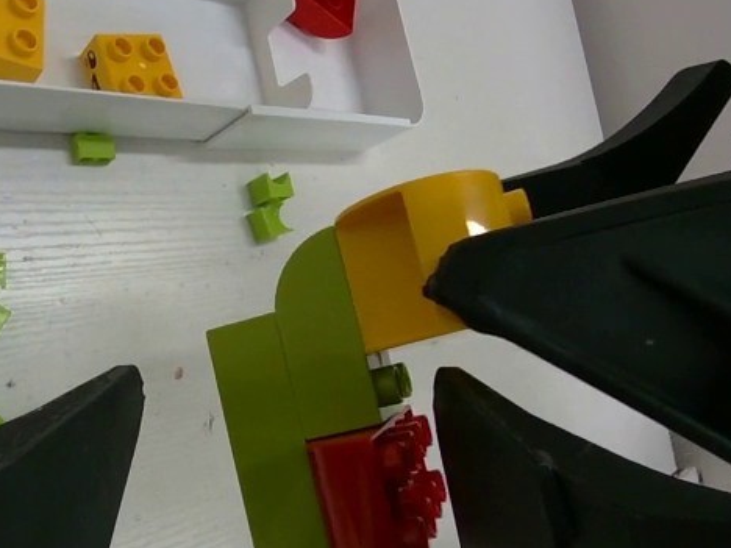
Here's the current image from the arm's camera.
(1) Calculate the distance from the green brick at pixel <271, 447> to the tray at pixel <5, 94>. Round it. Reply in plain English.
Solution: 16cm or so.
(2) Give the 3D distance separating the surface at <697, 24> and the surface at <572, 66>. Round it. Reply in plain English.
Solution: They're about 13cm apart.
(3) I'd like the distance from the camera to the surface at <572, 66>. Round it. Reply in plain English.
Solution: Somewhere near 68cm.
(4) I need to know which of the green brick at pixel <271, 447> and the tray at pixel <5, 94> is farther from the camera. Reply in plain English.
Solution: I think the tray.
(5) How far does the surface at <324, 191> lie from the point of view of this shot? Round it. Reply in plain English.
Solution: Estimated at 36cm.
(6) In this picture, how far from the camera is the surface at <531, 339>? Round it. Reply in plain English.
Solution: About 12cm from the camera.
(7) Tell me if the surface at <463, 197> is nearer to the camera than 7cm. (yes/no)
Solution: No.
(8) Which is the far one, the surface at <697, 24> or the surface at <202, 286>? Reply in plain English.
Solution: The surface at <697, 24>, by depth.
